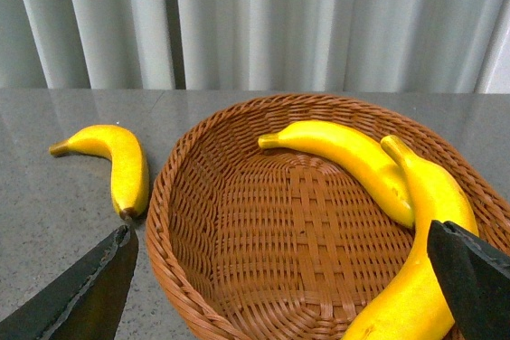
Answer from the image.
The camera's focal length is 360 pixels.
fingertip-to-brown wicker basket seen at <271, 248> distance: 20 cm
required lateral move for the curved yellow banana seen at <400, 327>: Right
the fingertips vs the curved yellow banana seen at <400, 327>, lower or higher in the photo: Higher
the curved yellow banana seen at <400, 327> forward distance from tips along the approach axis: 4 cm
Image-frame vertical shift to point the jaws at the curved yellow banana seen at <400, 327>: Down
